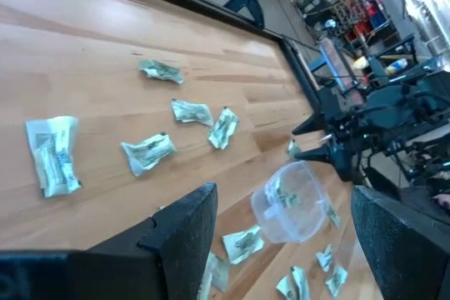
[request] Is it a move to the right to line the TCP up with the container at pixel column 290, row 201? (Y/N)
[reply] Y
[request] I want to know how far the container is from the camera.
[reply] 0.413 metres
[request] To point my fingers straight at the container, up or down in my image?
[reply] down
